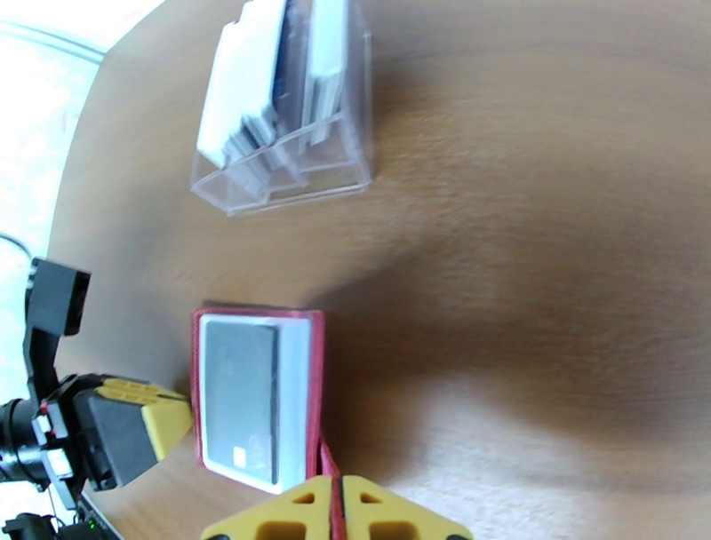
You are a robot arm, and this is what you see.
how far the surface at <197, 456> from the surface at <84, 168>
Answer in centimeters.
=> approximately 40.6 centimeters
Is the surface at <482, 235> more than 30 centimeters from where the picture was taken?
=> no
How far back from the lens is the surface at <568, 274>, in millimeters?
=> approximately 132 millimeters
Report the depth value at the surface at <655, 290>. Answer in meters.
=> approximately 0.113 meters
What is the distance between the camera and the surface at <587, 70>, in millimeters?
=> approximately 125 millimeters
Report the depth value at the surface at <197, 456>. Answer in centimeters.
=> approximately 21.8 centimeters
